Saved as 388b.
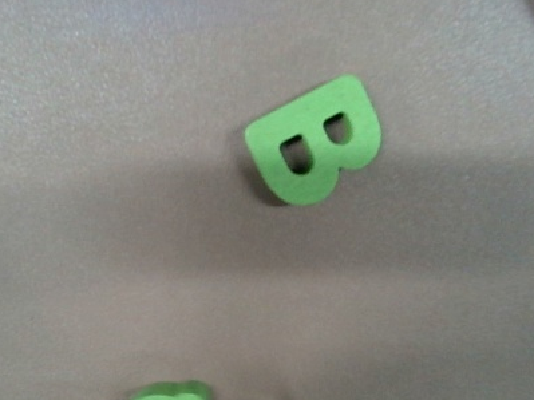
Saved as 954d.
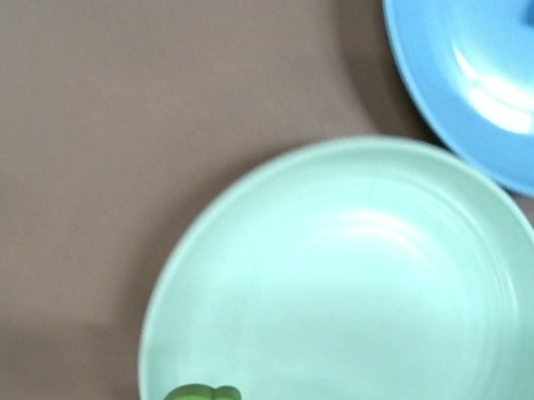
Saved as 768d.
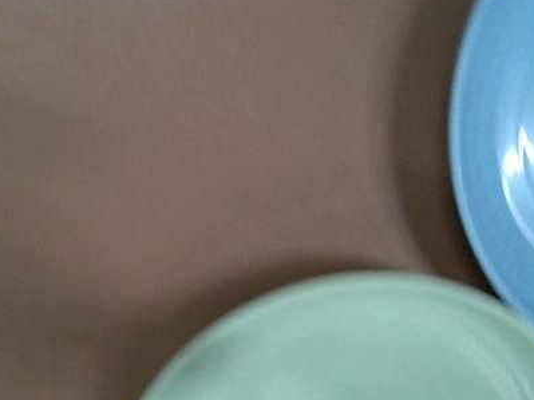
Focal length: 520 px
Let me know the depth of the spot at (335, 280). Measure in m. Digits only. 0.193
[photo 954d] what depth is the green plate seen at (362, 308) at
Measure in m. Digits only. 0.250
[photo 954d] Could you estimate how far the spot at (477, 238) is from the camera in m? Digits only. 0.254
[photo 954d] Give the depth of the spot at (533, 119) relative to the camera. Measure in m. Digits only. 0.264
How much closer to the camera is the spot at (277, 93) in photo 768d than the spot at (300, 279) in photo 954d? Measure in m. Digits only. 0.042
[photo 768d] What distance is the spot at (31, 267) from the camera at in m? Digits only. 0.194
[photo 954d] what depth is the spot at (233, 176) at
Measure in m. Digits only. 0.237
